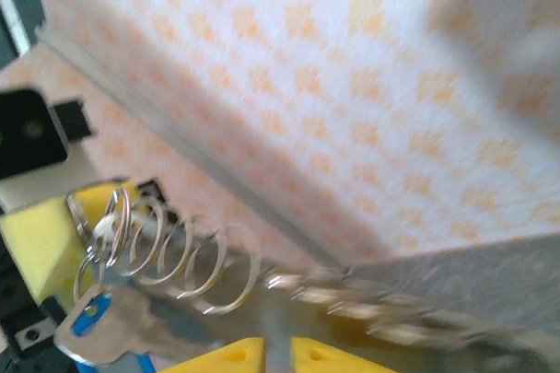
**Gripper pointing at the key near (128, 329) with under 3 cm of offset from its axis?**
no

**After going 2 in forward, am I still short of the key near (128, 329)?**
no

